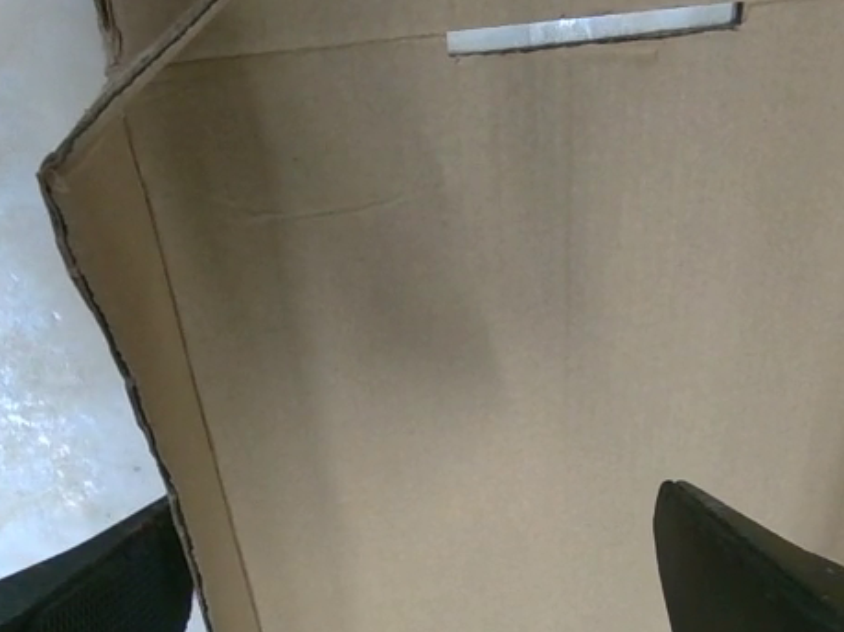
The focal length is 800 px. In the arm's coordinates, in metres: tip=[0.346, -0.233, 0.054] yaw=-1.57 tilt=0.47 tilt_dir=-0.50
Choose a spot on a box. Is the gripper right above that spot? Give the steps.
Box: pixel (499, 285)
Where the gripper would land: (396, 415)
Gap right in the picture: about 0.023 m
Gap up in the picture: about 0.030 m
Picture right, in the arm's axes = (cos(yaw), sin(yaw)) = (cos(-1.57), sin(-1.57)) = (0.001, -1.000)
Picture up, in the arm's axes = (-sin(yaw), cos(yaw)) = (1.000, 0.001)
Move = gap right * picture right + gap up * picture up = 0.023 * (0.001, -1.000) + 0.030 * (1.000, 0.001) = (0.030, -0.023) m
Goal = tip + move = (0.346, -0.233) + (0.030, -0.023) = (0.376, -0.256) m
Distance to move = sqrt(0.030^2 + (-0.023)^2) = 0.038 m
Lined up (within 0.02 m)? 0.038 >= 0.02, so no
